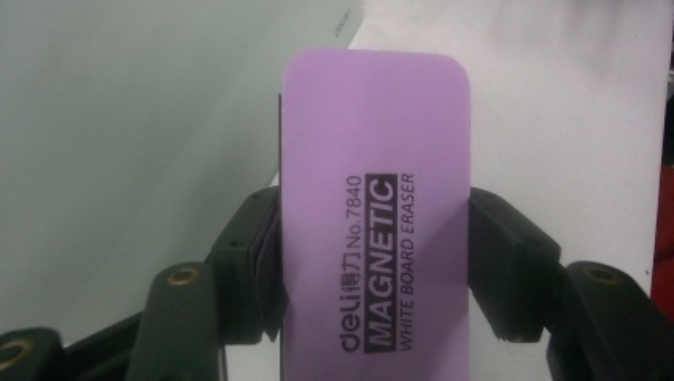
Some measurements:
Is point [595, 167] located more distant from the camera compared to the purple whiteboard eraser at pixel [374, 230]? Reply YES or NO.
YES.
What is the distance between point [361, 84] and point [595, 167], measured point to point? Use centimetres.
Approximately 17.2 centimetres.
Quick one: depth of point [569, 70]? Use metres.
Approximately 0.212 metres.
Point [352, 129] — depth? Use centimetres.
Approximately 8.2 centimetres.
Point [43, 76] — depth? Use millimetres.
Approximately 85 millimetres.
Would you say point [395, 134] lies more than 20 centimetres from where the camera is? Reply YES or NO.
NO.
